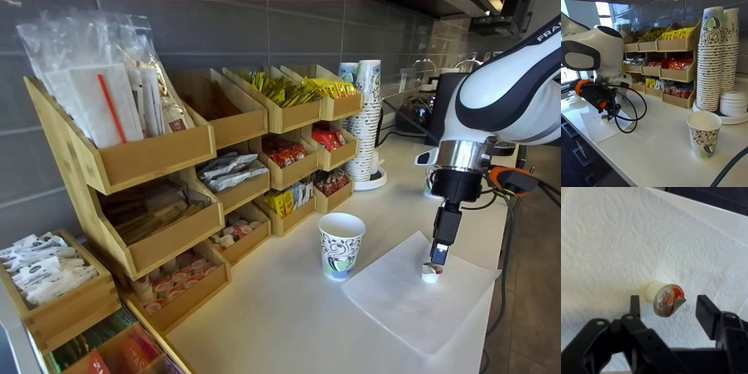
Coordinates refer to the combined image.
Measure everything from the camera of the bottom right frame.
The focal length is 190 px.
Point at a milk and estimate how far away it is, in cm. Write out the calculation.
Position in the image: (666, 300)
Edge pixels: (652, 304), (681, 287)
Size in the image = sqrt((681 - 652)^2 + (304 - 287)^2) = 34 px
True size ≈ 3.0 cm
Depth = focal length * true size / size in the image = 190 * 3.0 / 34 = 16.8 cm
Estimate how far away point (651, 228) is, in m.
0.176
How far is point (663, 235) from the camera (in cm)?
18.4
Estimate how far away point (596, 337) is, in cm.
10.3
